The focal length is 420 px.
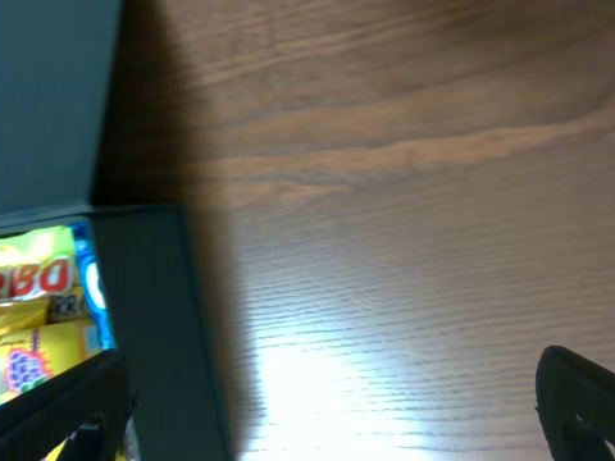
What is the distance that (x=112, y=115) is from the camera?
0.883 feet

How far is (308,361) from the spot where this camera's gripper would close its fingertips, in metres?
0.170

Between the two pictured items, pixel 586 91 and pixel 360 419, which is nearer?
pixel 586 91

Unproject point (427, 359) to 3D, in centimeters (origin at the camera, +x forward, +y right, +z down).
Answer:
(24.2, 7.1, 7.6)

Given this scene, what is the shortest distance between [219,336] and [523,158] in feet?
0.687

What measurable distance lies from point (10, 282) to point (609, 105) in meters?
0.362

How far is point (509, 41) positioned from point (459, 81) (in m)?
0.032

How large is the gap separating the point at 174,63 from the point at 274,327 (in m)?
0.173

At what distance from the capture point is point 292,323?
258 millimetres

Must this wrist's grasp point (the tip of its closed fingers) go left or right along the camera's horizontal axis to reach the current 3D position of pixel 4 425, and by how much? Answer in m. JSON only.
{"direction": "left", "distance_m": 0.049}

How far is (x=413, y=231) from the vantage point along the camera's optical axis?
0.235m

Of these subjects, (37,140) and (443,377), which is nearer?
(37,140)

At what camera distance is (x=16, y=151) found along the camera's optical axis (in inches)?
8.30

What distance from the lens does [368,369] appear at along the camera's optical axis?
250 mm

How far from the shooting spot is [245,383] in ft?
0.884

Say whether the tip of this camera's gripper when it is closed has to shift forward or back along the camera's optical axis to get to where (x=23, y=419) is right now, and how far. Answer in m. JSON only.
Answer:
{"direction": "back", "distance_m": 0.029}

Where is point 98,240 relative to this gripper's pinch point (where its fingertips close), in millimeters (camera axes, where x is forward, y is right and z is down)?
(97, -99, -30)

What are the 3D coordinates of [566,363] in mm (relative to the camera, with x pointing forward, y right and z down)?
(82, 53, 27)

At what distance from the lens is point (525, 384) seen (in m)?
0.230

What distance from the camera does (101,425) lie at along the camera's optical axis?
8.7 cm

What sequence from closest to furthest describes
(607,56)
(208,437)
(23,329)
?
1. (607,56)
2. (23,329)
3. (208,437)

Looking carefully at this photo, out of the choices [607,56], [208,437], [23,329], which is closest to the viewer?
[607,56]

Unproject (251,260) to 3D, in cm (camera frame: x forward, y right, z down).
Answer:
(25.9, -3.4, 1.9)

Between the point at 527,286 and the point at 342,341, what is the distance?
0.110m

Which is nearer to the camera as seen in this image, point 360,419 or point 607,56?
point 607,56

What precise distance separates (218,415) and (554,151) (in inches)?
10.00

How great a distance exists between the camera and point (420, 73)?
225 mm
